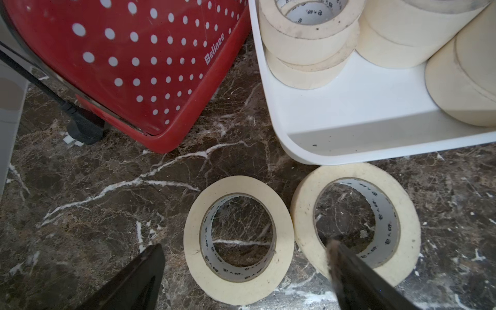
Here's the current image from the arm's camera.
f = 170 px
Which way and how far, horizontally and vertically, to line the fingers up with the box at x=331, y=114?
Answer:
Move 0.115 metres to the right and 0.028 metres up to align with the box at x=331, y=114.
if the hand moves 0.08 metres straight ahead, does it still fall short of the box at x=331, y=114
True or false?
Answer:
true
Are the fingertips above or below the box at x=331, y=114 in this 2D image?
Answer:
In the 2D image, the fingertips are below the box at x=331, y=114.
